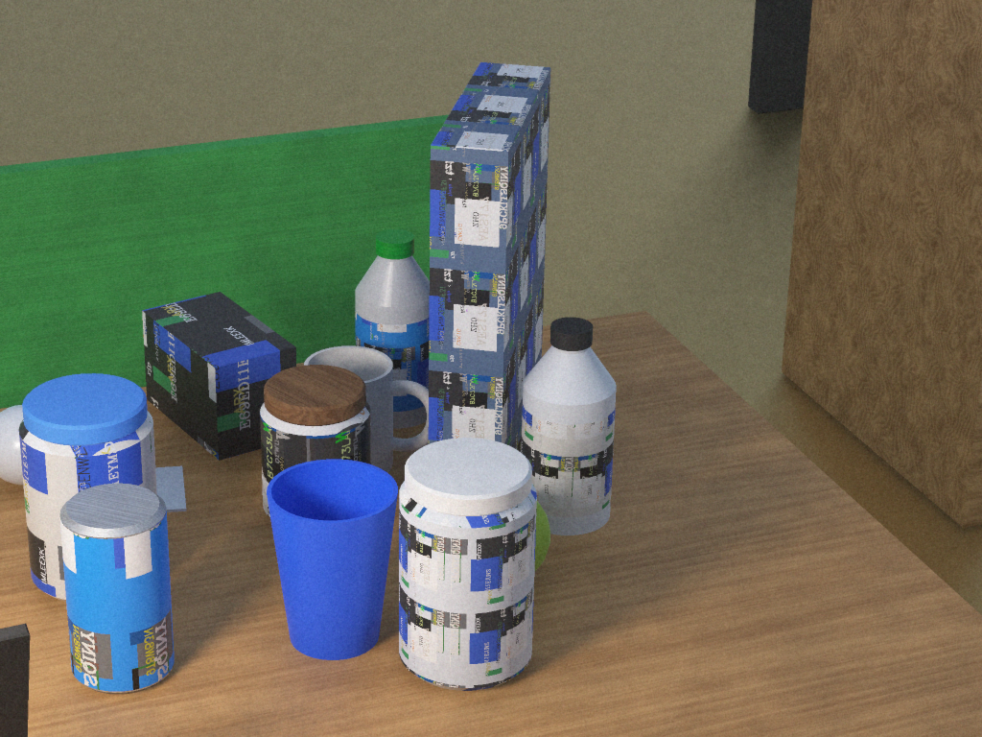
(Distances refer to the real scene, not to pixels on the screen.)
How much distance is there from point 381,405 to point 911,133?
1790mm

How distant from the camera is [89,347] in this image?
206.8 centimetres

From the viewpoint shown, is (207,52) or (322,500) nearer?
(322,500)

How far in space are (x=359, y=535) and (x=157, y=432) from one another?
38.3 cm

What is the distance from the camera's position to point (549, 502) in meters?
1.602

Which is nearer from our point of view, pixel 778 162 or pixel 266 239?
pixel 266 239

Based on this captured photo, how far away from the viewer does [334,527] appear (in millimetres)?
1401

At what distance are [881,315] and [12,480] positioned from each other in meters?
2.024

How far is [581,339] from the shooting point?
1.565 meters

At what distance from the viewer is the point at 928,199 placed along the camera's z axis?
324.6 centimetres

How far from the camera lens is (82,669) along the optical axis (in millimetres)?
1415

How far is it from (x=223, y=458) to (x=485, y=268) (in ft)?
0.975

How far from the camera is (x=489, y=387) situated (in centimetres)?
157.5

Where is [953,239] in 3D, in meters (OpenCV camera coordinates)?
(0.667, -0.186, 3.199)

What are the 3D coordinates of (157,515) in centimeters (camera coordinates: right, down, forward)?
(-20.8, 9.2, 138.5)

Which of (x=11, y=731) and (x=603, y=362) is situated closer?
(x=11, y=731)

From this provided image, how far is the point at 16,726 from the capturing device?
119.2cm
